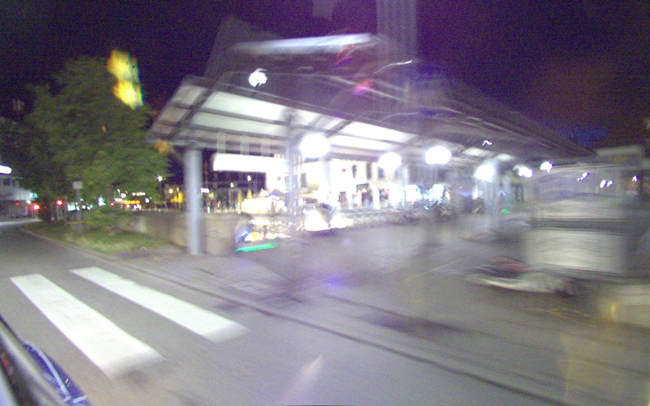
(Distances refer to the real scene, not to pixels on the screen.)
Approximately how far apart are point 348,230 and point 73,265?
863 centimetres

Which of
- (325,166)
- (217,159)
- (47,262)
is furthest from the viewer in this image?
(325,166)

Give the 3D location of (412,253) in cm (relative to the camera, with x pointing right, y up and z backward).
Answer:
(224, -122, -816)

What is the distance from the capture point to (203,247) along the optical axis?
30.8ft

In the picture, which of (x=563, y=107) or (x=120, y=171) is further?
(x=120, y=171)

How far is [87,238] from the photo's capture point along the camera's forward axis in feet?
39.2

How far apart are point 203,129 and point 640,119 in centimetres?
5306

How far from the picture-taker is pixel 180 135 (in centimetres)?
1055

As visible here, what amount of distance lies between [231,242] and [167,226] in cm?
365

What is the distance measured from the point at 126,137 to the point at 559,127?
1293 centimetres

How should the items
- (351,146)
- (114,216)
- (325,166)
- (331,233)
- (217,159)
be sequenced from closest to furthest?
(217,159) < (114,216) < (351,146) < (331,233) < (325,166)

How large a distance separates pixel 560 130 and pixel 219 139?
9.13m

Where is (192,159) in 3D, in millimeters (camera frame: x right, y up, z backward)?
(-3412, 1100, -9060)

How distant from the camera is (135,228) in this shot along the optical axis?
1401 centimetres

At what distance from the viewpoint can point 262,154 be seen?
11.9 meters

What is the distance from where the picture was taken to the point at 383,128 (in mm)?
14635

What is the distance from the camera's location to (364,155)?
17.4 metres

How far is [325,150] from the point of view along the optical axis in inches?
600

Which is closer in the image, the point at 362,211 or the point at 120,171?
the point at 120,171

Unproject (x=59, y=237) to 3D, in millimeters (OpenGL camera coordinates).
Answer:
(-9994, -1327, -12944)

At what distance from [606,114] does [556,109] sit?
1.56ft

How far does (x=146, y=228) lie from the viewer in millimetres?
12671
